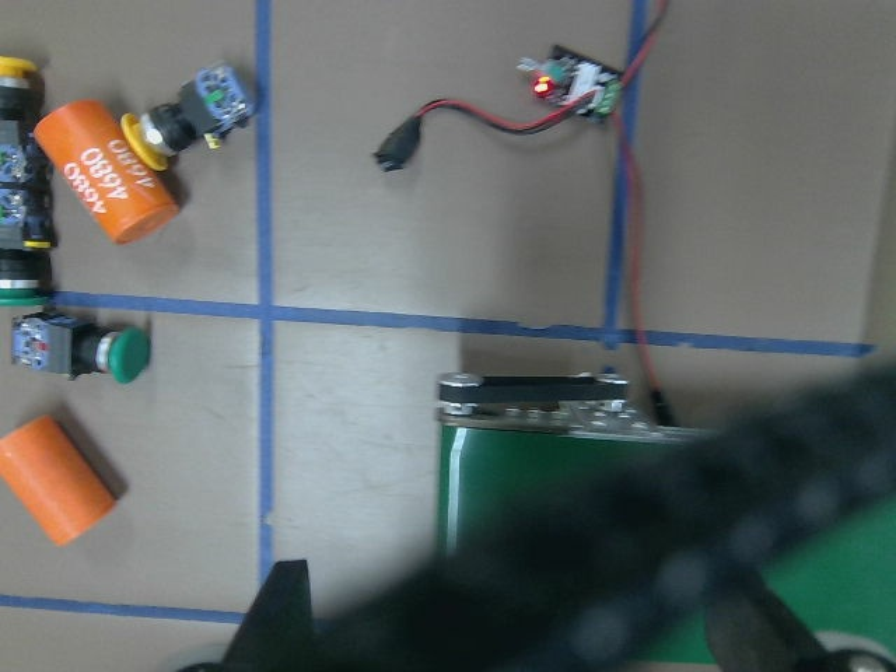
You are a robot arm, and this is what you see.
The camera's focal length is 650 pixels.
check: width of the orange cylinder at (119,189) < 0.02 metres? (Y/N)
N
